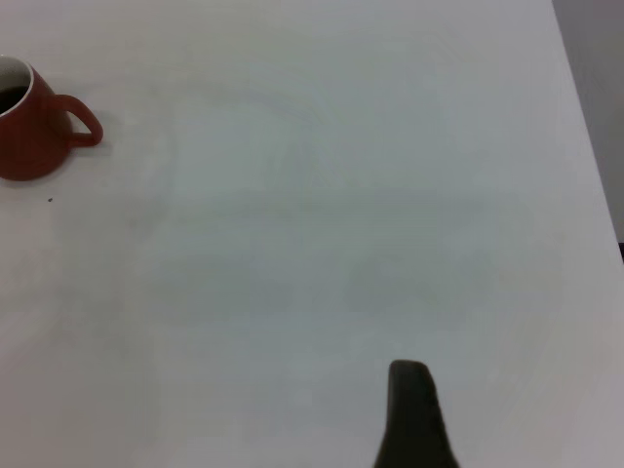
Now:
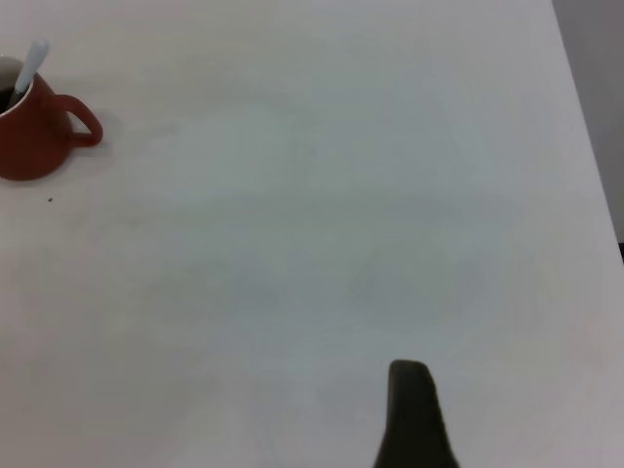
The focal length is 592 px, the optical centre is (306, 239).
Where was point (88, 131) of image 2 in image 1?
[88, 131]
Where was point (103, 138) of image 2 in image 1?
[103, 138]
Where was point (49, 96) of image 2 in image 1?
[48, 96]
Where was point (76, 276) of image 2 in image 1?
[75, 276]
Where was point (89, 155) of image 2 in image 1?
[89, 155]
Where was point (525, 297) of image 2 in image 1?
[524, 297]
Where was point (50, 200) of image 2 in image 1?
[49, 200]
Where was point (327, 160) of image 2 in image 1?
[326, 160]
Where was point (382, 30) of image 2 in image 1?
[382, 30]
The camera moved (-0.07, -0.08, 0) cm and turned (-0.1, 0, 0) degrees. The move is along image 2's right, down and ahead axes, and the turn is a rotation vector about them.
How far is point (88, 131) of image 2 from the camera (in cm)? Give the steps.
Match in image 1: (88, 131)
Lens distortion: small
Corrected for the turn = (88, 131) rotated by (0.1, 0, 0) degrees = (88, 130)
Disparity in y = 130 - 131 = -1 px, too small to triangulate
Depth by eye ≈ 60.9 cm
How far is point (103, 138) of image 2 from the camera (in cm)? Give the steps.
Match in image 1: (103, 138)
Lens distortion: small
Corrected for the turn = (103, 138) rotated by (0.1, 0, 0) degrees = (103, 137)
Disparity in y = 137 - 138 = -1 px, too small to triangulate
Depth by eye ≈ 61.0 cm
